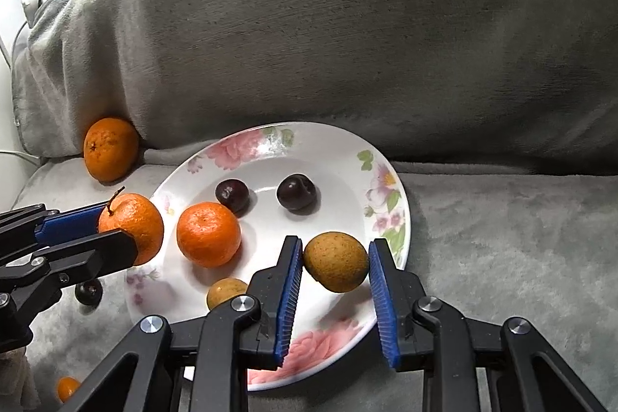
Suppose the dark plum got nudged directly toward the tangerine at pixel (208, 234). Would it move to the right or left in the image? Right
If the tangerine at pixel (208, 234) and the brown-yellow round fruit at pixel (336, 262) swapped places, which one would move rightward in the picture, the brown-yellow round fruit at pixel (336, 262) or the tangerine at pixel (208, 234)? The tangerine
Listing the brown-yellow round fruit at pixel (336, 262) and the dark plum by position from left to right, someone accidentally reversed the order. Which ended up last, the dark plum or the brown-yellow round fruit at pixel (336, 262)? The dark plum
